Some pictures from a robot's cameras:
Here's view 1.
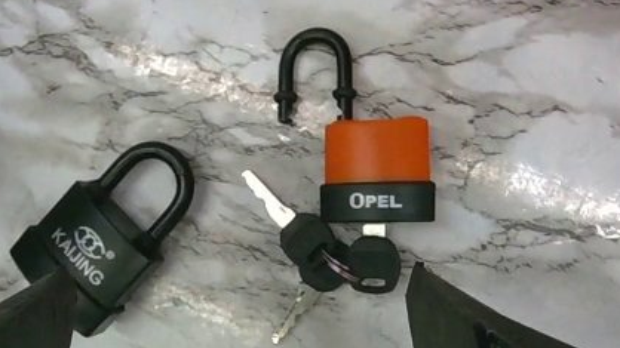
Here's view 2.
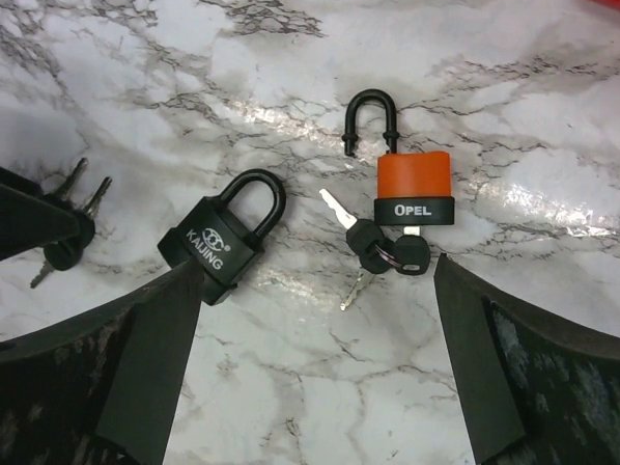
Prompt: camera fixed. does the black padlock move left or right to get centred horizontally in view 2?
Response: Right

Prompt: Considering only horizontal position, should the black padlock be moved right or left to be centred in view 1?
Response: Right

